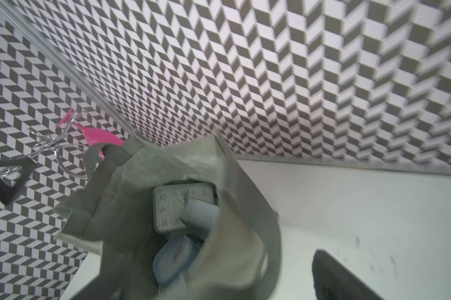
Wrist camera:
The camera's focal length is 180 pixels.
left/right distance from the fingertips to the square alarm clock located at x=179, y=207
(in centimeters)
Left: 5.5 centimeters.

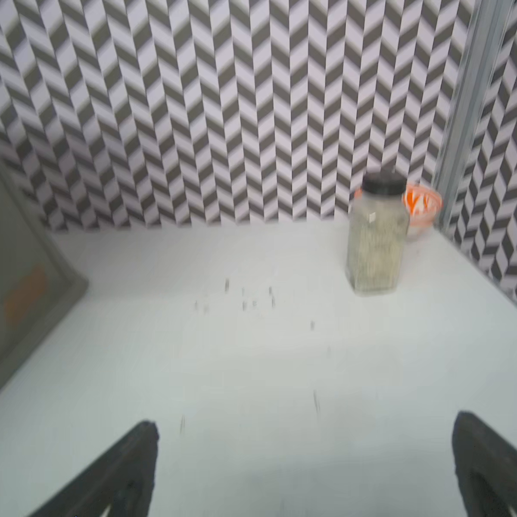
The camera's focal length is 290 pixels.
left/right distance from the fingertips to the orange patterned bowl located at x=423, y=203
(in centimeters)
Right: 21.2 centimeters.

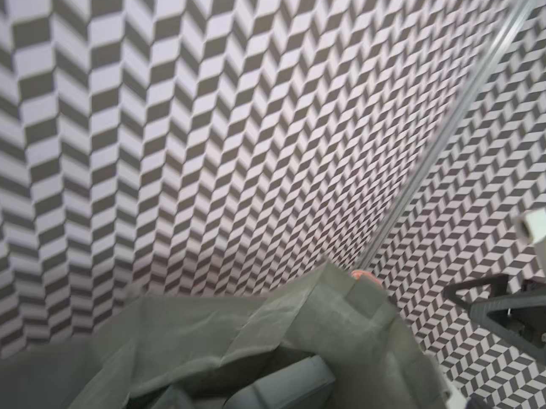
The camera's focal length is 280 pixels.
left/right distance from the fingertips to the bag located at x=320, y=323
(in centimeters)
Right: 2.4 centimeters.

